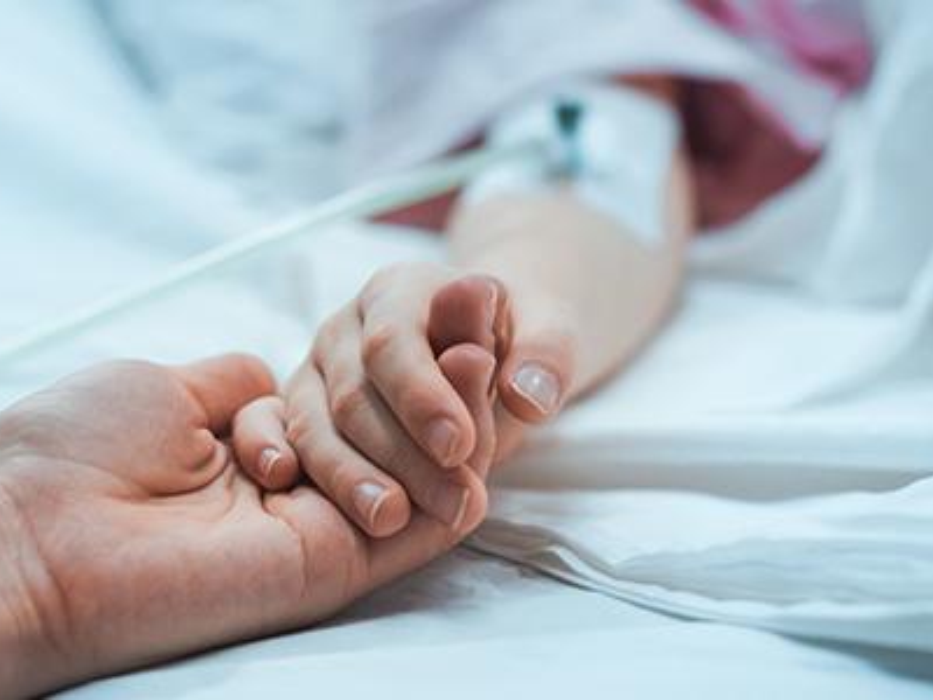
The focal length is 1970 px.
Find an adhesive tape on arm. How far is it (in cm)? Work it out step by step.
Location: (602, 155)
Edges: (488, 141), (670, 162)
Size in pixels = sqrt((670 - 488)**2 + (162 - 141)**2) = 183 px
Actual size ~ 6.3 cm
Depth = focal length * actual size / size in pixels = 1970 * 6.3 / 183 = 67.8 cm
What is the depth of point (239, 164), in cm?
73.6
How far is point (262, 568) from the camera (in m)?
0.442
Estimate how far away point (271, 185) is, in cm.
73.1
